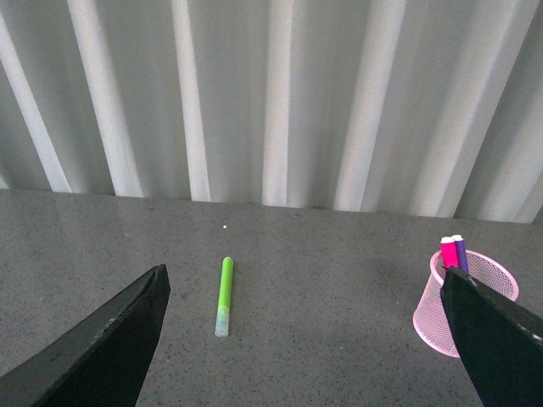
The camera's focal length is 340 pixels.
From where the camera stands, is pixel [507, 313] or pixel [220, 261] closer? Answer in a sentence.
That's pixel [507, 313].
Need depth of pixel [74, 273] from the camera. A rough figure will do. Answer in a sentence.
I'd estimate 49 centimetres.
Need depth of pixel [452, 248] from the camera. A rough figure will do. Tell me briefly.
38 centimetres.
